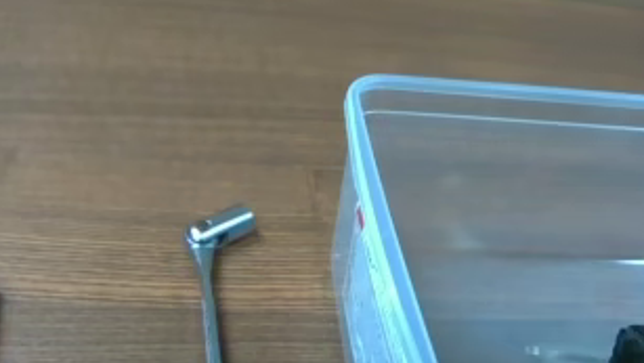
Operator: what depth is point (225, 278) at
[m]
Robot: 0.320
Operator: what depth is point (118, 355) at
[m]
Robot: 0.279
Operator: what depth is point (422, 87) at
[m]
Robot: 0.289
Operator: what depth is point (626, 296) at
[m]
Robot: 0.358
Operator: what depth is point (208, 286) at
[m]
Robot: 0.308
Operator: what depth is point (9, 99) at
[m]
Robot: 0.389
Operator: How far back from the lens is point (456, 150) in m?
Robot: 0.312
